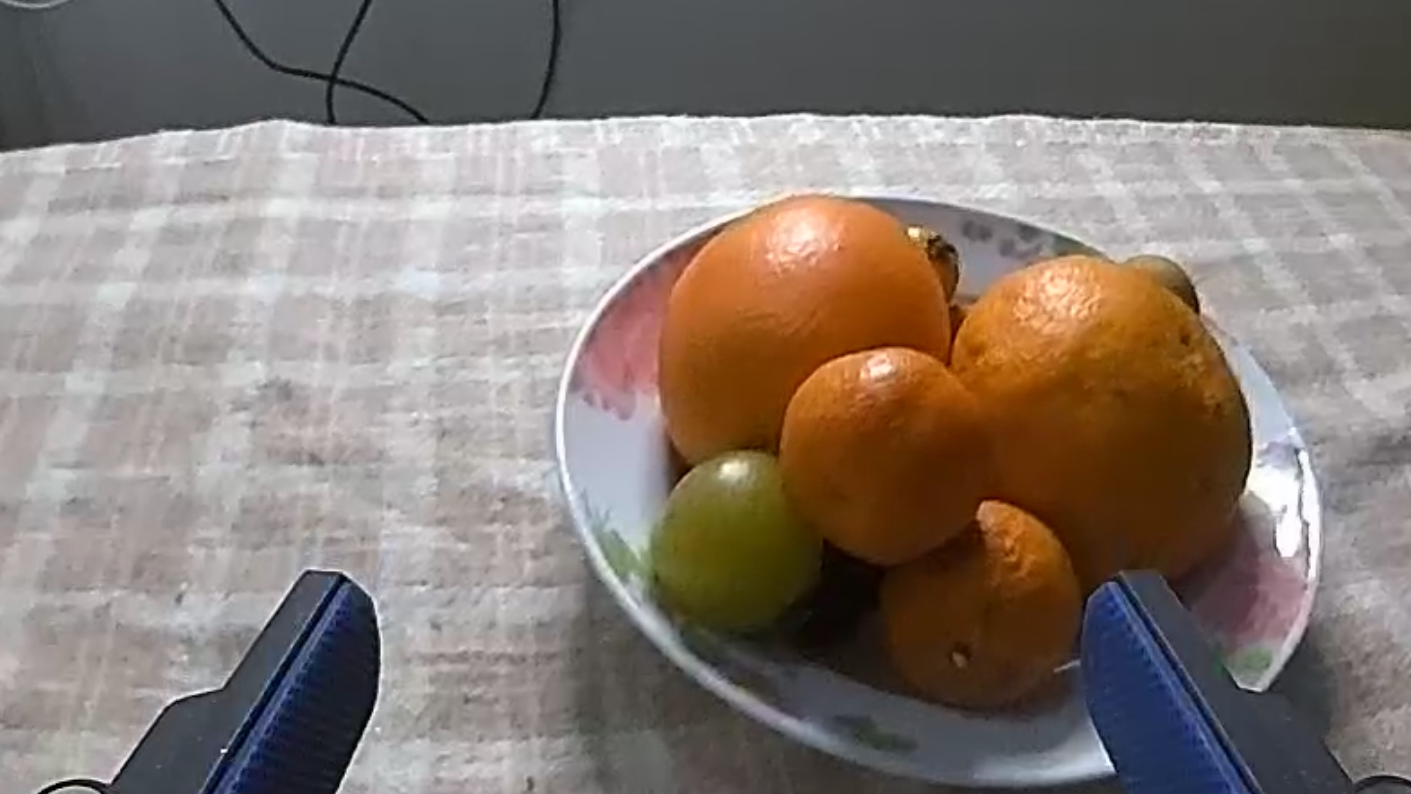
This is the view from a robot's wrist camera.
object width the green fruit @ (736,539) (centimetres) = 3.1
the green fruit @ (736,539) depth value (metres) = 0.192
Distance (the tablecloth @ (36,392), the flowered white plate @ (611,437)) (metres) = 0.168
